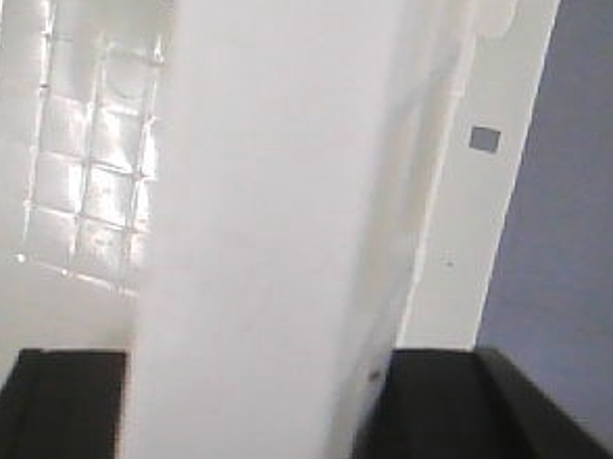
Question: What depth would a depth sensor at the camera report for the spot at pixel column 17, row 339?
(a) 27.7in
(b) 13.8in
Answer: (b) 13.8in

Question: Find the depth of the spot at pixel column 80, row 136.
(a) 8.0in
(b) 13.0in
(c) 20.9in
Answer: (b) 13.0in

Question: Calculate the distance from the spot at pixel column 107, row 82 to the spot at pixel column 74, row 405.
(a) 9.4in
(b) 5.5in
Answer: (a) 9.4in

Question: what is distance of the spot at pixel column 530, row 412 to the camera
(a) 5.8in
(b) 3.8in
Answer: (b) 3.8in

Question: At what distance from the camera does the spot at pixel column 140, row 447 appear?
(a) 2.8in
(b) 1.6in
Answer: (a) 2.8in

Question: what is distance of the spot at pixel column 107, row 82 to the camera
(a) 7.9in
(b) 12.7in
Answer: (b) 12.7in

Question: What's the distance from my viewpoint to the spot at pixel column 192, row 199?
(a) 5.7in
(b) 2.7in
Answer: (b) 2.7in

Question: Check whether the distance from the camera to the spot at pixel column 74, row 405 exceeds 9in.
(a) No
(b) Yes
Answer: (a) No

